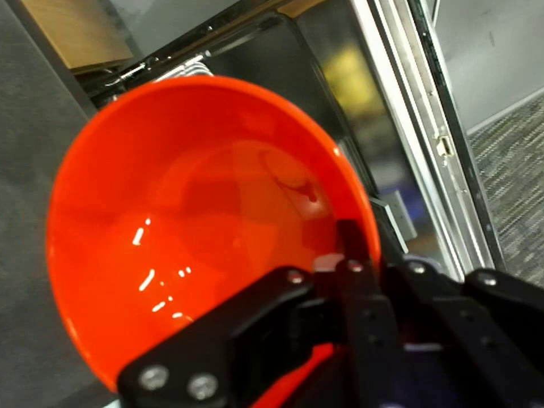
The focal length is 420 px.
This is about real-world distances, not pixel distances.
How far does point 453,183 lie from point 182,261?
493 millimetres

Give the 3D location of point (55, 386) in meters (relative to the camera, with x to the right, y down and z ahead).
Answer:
(-0.189, 0.160, 0.371)

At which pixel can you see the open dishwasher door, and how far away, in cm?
(417, 130), 55.2 cm

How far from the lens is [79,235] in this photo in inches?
7.31

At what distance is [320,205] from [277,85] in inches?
20.19

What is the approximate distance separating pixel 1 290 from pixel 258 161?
268 millimetres

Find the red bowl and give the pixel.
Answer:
[197, 215]

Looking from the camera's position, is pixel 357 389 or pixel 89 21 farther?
pixel 89 21

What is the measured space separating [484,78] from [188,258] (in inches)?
54.25

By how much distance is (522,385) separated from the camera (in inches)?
2.80

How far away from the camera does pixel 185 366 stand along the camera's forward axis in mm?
86

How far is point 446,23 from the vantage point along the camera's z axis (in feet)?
3.975

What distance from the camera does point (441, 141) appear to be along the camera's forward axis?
0.566 meters

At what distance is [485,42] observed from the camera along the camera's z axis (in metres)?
1.263

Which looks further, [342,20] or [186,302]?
[342,20]

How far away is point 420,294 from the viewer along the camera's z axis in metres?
0.111

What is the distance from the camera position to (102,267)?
0.196 meters

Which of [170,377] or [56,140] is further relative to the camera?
[56,140]

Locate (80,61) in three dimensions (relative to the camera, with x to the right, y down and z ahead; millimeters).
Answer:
(-213, -158, 470)
